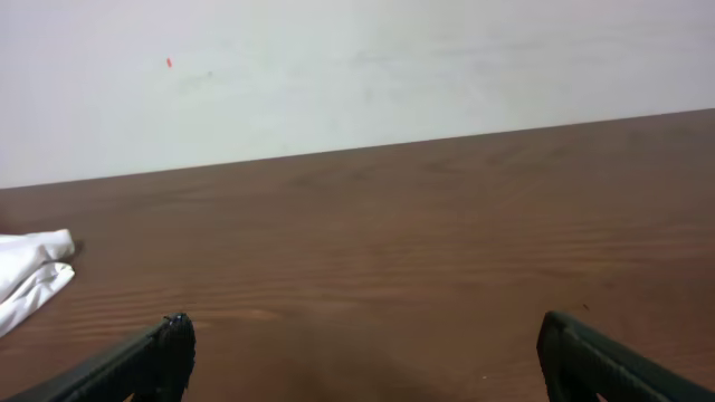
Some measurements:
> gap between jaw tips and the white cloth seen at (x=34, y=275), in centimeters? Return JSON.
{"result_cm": 40.7}
